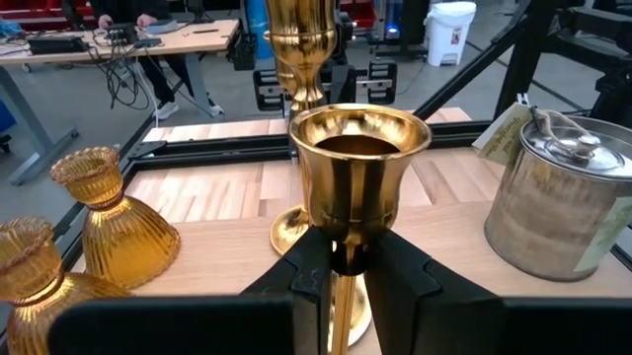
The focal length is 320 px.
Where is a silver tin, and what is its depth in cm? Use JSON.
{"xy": [565, 188], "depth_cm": 18.5}
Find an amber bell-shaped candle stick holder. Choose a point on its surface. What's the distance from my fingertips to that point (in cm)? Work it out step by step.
Where the fingertips would meet: at (348, 236), depth ≈ 11.0 cm
Amber bell-shaped candle stick holder: at (130, 240), depth ≈ 22.8 cm
Ahead = object depth - fingertip depth = 22.8 - 11.0 = 11.8 cm
Right of the fingertips ≈ -14.5 cm
Down from the fingertips ≈ 2.4 cm
Total distance = √(ahead² + right² + down²) = √(11.8² + (-14.5)² + 2.4²) = 18.8 cm
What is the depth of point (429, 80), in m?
3.334
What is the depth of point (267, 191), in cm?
55.6
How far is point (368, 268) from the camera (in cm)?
9.2
